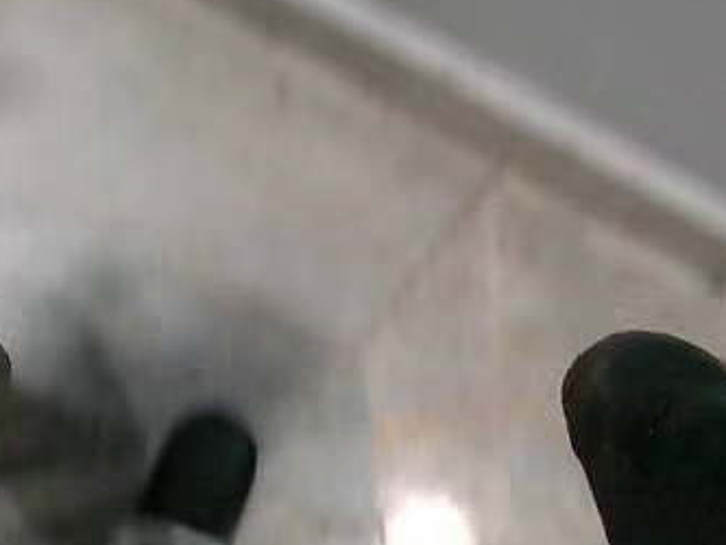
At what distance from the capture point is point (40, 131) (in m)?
0.602

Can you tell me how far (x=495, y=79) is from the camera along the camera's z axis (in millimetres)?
549

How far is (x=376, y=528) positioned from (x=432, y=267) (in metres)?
0.189

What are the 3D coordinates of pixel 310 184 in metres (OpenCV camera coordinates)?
(-0.039, -0.062, 0.626)

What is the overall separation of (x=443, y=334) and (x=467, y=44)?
20.3cm

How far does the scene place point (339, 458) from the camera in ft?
2.033

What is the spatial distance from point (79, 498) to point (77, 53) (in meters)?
0.314

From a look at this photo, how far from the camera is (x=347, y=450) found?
62.1 centimetres

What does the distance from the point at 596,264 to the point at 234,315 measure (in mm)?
256

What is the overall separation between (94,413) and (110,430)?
0.64 inches

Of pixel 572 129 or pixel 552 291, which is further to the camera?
pixel 552 291

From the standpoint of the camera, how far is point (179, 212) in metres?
0.613

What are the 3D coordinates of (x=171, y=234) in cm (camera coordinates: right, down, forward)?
(-13.6, -2.7, 61.1)

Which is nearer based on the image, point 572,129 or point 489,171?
point 572,129

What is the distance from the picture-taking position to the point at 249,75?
623 millimetres

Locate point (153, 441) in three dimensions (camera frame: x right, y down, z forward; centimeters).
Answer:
(-14.8, 11.9, 60.1)

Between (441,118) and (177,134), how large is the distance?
182mm

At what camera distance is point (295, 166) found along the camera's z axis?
24.61 inches

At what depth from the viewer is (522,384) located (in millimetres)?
638

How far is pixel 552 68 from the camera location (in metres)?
0.514
